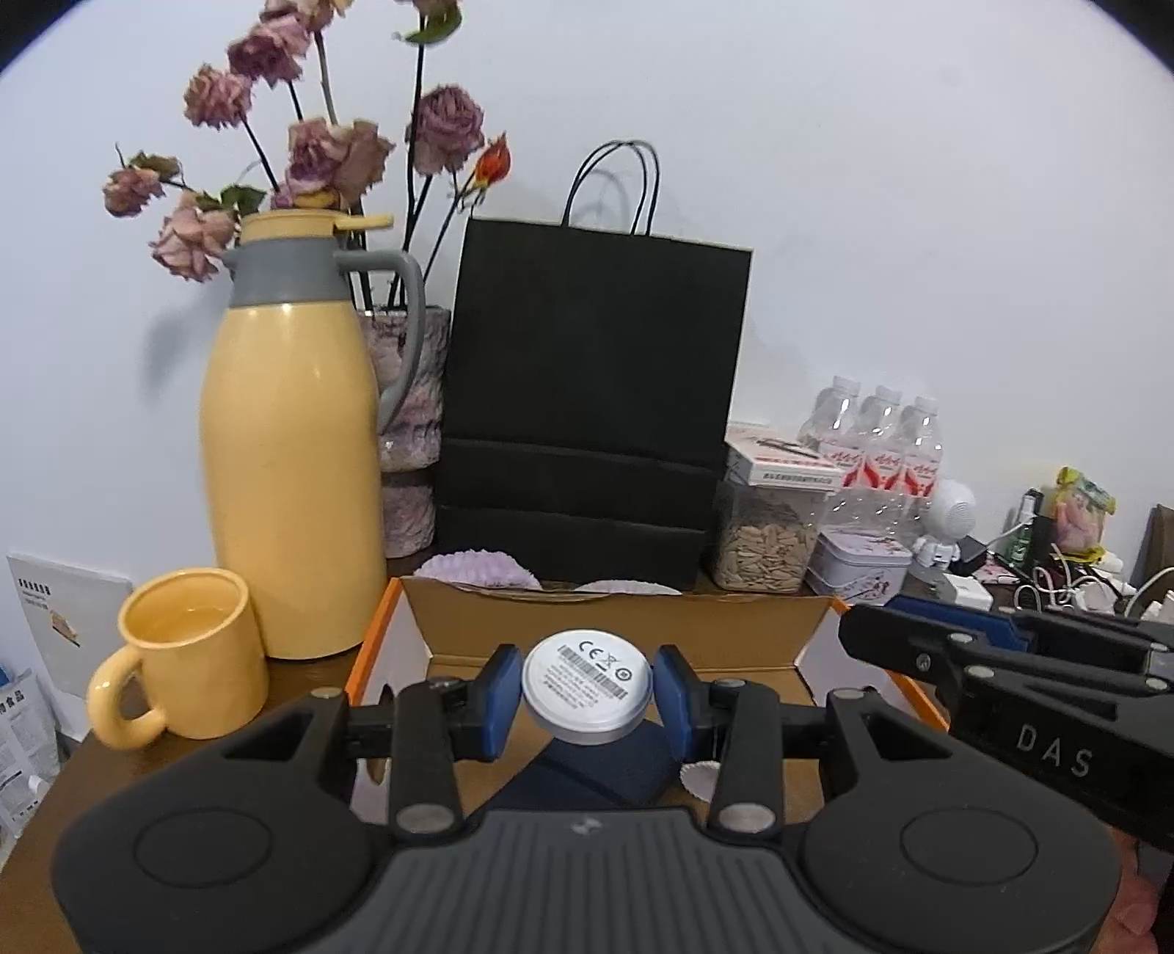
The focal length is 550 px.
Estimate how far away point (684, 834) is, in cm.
5.7
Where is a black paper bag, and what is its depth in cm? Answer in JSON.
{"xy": [595, 410], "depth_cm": 46.8}
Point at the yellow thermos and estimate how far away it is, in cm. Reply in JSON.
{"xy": [290, 469], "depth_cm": 30.7}
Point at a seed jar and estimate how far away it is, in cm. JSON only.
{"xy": [767, 542], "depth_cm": 51.0}
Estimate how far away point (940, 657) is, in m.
0.122
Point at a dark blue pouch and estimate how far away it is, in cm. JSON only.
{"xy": [588, 778], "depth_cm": 26.2}
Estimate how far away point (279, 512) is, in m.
0.312
